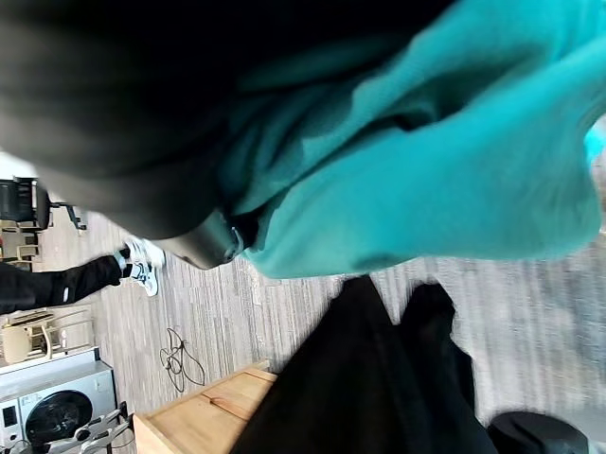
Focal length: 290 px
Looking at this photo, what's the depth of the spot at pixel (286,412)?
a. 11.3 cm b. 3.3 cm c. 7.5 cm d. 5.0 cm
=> c.
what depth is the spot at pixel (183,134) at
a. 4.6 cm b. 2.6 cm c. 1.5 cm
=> a.
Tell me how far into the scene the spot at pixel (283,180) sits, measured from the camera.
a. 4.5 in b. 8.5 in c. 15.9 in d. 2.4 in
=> d.
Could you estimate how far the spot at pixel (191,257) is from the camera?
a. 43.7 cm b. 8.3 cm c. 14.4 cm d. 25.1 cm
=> b.
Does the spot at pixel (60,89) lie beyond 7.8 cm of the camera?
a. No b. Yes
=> a.
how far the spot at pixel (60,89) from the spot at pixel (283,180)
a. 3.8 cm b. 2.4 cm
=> a.
